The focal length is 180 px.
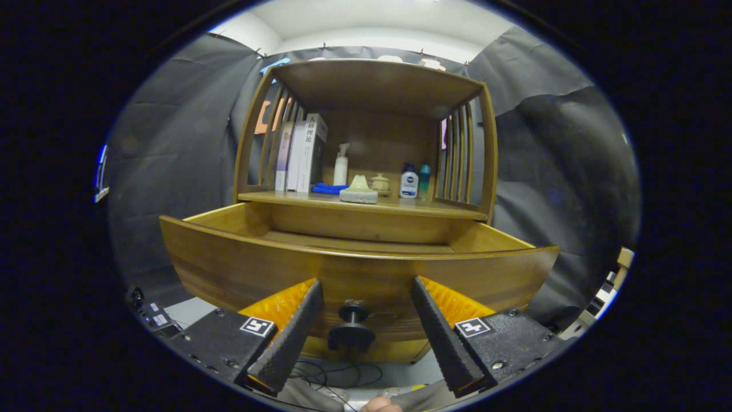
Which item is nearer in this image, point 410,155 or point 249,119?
point 249,119

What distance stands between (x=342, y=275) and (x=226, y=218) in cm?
27.6

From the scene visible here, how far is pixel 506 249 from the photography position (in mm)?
234

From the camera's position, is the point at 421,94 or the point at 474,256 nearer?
the point at 474,256

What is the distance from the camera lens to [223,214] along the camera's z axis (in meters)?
0.25

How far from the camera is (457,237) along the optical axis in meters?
0.41

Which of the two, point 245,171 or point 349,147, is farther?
point 349,147

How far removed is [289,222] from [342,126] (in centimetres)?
45.8

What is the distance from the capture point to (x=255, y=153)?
0.95 meters

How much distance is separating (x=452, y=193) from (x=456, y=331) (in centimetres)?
51.5

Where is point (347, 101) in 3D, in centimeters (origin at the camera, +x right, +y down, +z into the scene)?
(-8.1, -42.4, 53.4)

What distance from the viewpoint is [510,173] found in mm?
778

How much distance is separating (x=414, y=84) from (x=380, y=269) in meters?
0.52

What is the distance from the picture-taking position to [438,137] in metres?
0.63

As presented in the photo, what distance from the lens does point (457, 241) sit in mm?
406

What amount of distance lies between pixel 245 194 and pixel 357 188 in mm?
248

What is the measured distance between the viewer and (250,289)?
13.7 cm

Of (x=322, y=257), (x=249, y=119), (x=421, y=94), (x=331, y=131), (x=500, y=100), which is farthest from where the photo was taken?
(x=500, y=100)

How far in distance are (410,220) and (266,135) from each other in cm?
46.7

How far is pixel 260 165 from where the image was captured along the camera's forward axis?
417 millimetres

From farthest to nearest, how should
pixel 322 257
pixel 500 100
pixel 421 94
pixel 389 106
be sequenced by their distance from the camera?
pixel 500 100, pixel 389 106, pixel 421 94, pixel 322 257

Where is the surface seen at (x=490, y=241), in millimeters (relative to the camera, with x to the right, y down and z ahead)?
(221, 70, 284)

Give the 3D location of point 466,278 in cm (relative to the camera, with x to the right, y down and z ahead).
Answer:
(8.9, 7.6, 14.4)
